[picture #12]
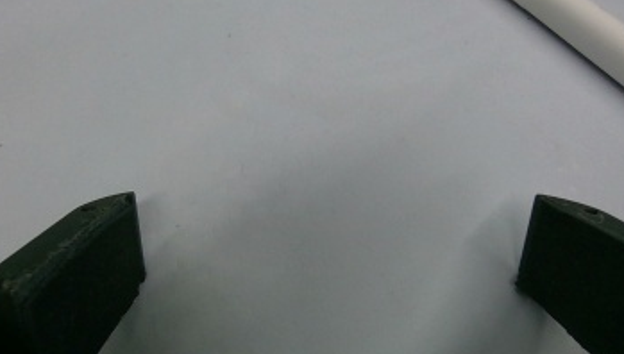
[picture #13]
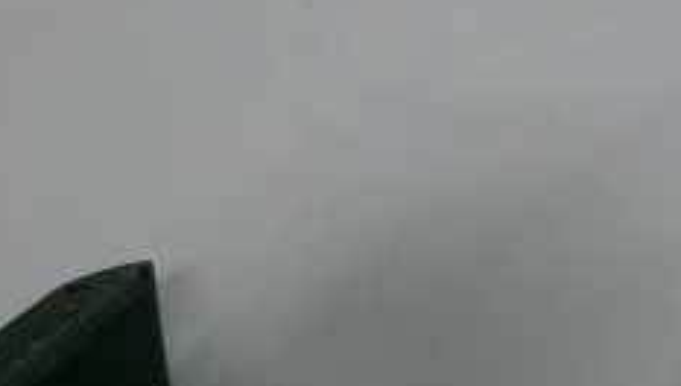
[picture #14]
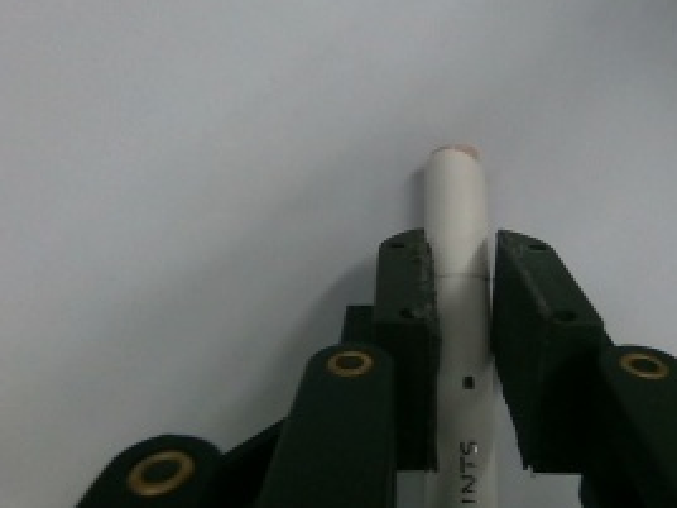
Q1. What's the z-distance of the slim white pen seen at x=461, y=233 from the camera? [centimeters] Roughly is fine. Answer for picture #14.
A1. 9cm.

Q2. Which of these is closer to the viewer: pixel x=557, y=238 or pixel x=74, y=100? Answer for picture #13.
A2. Pixel x=557, y=238.

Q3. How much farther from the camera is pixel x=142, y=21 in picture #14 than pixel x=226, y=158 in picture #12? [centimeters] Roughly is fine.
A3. 3cm.

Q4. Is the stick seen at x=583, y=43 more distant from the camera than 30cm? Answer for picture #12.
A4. No.

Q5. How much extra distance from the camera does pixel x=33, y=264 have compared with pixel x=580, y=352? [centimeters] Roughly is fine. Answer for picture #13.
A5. 2cm.

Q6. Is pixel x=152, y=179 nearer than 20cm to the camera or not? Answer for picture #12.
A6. Yes.

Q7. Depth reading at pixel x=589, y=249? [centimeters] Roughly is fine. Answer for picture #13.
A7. 11cm.

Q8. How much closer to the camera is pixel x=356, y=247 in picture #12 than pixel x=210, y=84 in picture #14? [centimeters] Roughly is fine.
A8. 3cm.

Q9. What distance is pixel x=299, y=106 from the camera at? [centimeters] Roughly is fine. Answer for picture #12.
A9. 12cm.

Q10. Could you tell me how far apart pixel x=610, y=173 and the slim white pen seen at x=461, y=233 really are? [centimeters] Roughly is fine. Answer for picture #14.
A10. 5cm.

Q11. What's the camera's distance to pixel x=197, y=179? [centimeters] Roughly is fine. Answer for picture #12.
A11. 11cm.

